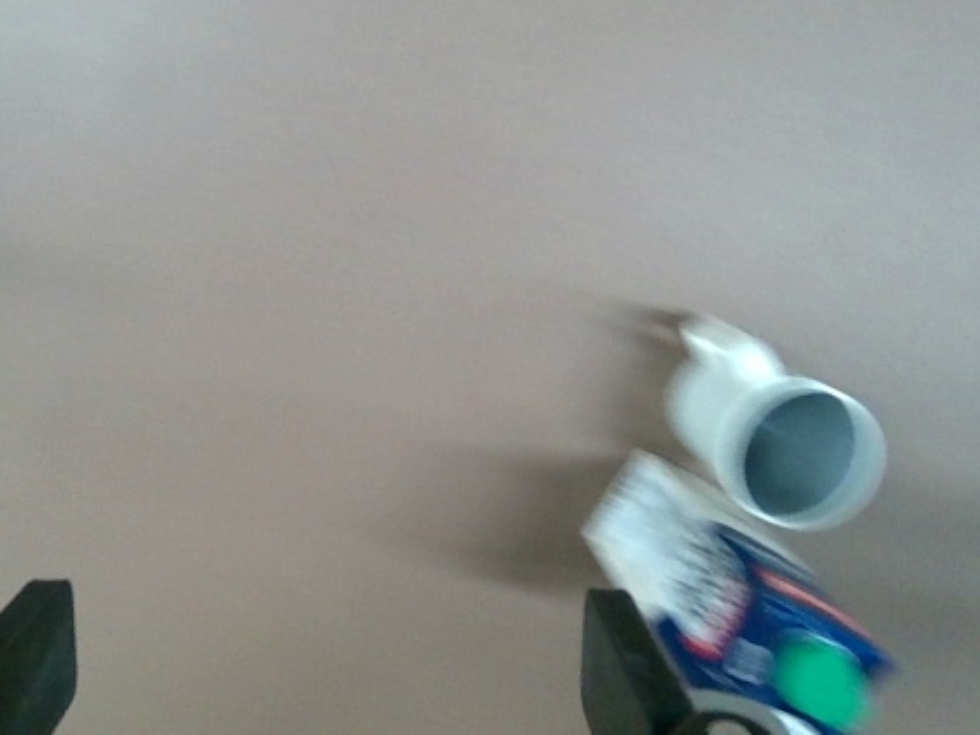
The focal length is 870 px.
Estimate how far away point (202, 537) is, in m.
0.585
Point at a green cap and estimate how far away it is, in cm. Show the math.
Location: (820, 680)
Edge pixels: (807, 716), (836, 646)
Size in the image = √((836 − 807)² + (716 − 646)²) = 76 px
True size ≈ 3.5 cm
Depth = focal length × true size ÷ size in the image = 870 × 3.5 ÷ 76 = 40.1 cm
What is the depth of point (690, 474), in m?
0.567
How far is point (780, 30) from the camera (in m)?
0.523
